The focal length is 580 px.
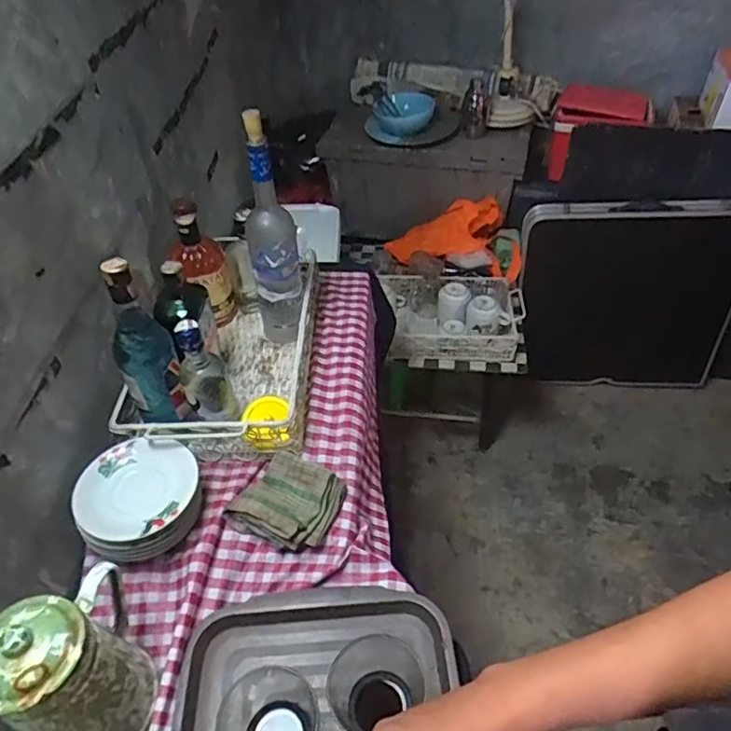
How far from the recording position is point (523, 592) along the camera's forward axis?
145.0cm

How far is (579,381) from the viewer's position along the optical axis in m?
1.977

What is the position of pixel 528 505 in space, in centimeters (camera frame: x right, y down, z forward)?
(45.9, 39.6, 163.4)

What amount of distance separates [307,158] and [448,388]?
0.819 m

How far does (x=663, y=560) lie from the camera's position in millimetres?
1530

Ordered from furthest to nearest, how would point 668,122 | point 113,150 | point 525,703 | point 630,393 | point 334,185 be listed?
point 630,393, point 334,185, point 668,122, point 113,150, point 525,703

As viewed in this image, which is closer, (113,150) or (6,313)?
(6,313)

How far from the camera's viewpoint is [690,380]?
6.662 ft

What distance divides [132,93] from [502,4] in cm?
79.0

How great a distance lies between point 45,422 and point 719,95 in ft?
6.234

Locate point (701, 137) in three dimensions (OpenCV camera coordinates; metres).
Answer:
(0.824, -0.559, 1.421)

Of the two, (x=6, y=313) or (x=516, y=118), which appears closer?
(x=6, y=313)

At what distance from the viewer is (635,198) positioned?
1549mm

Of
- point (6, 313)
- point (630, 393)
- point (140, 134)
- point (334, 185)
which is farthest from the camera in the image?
point (630, 393)

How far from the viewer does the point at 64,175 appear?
2.407 ft

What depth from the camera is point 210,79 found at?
1363 mm

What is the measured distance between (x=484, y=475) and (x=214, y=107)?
1.230 m

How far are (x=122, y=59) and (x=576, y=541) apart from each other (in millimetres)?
1501

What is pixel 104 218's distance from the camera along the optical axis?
0.839m

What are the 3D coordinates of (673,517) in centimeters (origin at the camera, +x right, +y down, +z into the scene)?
(86.2, 42.6, 162.1)

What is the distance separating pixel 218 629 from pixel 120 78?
81.8 cm

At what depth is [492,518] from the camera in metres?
1.599

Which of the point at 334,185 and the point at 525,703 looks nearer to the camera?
the point at 525,703
